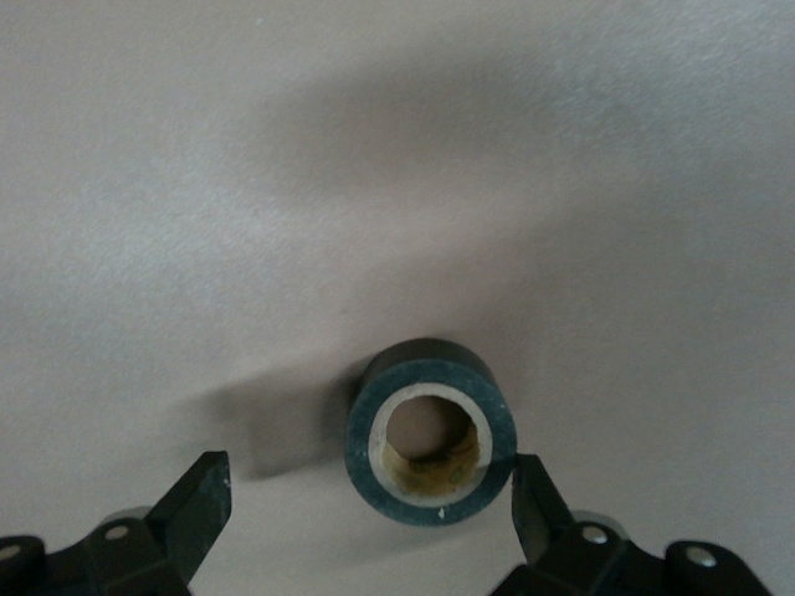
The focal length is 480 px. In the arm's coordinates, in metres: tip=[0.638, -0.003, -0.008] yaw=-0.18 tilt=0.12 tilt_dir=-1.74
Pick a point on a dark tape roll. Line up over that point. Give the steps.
Dark tape roll: at (429, 431)
Spot straight below the gripper: (371, 485)
Offset right in the picture ≈ 0.020 m
Offset up in the picture ≈ 0.025 m
Picture right, in the arm's axes = (cos(yaw), sin(yaw)) = (cos(-0.18), sin(-0.18)) = (0.984, -0.179)
Picture up, in the arm's axes = (-sin(yaw), cos(yaw)) = (0.179, 0.984)
Move = offset right · picture right + offset up · picture up = 0.020 · (0.984, -0.179) + 0.025 · (0.179, 0.984) = (0.024, 0.021) m
New position = tip + move = (0.638, -0.003) + (0.024, 0.021) = (0.662, 0.018) m
Length of the move = √(0.024² + 0.021²) = 0.032 m
Lined up already (within 0.02 m)? 0.032 ≥ 0.02, so no
